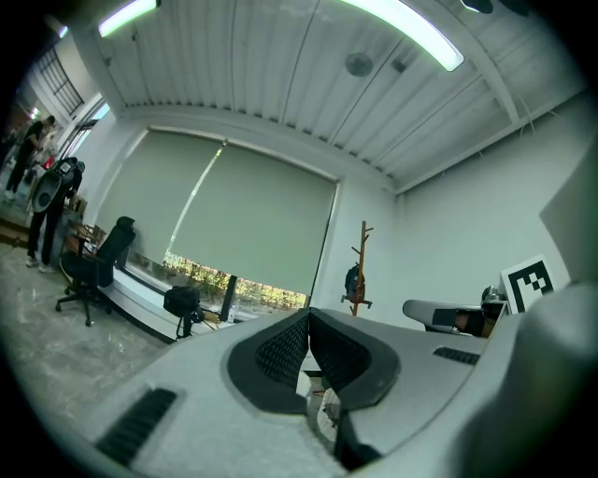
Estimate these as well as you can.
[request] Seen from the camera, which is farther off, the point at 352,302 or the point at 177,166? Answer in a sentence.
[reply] In terms of distance to the camera, between the point at 352,302 and the point at 177,166 the larger belongs to the point at 177,166.
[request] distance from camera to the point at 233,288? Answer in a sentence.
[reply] The camera sees the point at 233,288 at a depth of 1.38 meters.
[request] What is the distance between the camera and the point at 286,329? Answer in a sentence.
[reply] The depth of the point at 286,329 is 0.08 meters.
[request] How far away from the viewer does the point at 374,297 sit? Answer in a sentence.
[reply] The point at 374,297 is at a depth of 1.54 meters.
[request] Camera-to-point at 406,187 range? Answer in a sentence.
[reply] From the look of it, the point at 406,187 is 1.74 meters from the camera.
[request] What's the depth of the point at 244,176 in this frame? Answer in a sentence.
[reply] The point at 244,176 sits 1.58 meters from the camera.
